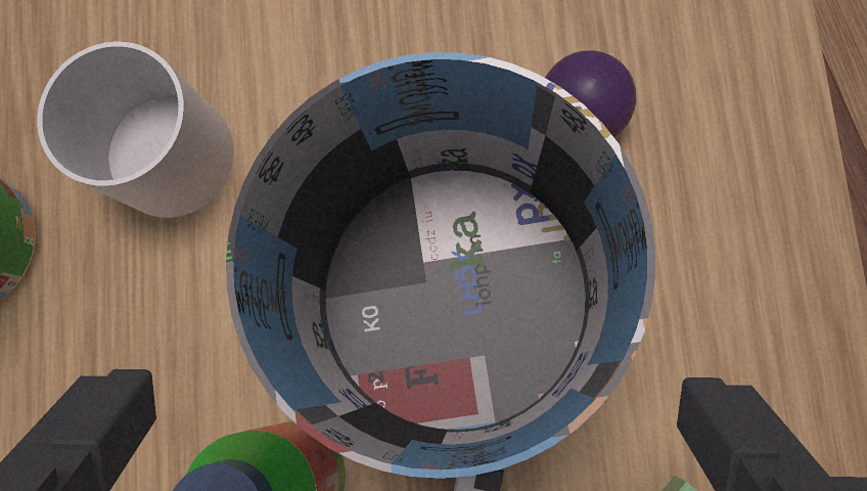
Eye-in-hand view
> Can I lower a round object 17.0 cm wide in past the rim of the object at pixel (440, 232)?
no
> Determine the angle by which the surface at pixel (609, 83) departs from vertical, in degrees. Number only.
70
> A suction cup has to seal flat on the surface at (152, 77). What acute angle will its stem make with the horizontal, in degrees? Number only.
0
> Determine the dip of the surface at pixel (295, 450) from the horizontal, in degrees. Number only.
88
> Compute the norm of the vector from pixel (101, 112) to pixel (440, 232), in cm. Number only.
15.7
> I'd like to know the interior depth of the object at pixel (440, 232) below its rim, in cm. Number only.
11.0
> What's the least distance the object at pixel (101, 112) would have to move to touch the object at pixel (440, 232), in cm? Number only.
5.7
